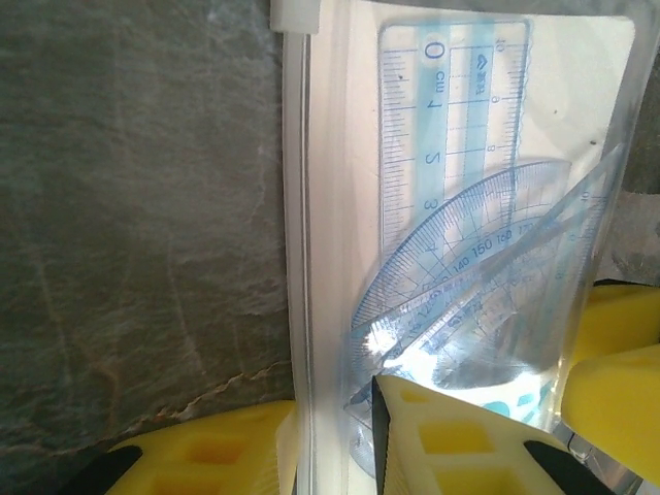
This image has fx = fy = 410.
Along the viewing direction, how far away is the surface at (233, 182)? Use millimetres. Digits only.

66

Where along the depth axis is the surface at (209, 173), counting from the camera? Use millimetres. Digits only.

63

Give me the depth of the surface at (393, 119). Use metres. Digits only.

0.083

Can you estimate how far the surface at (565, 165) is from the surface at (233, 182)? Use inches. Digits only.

4.6

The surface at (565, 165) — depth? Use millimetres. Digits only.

132

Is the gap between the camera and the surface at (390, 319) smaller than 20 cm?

yes

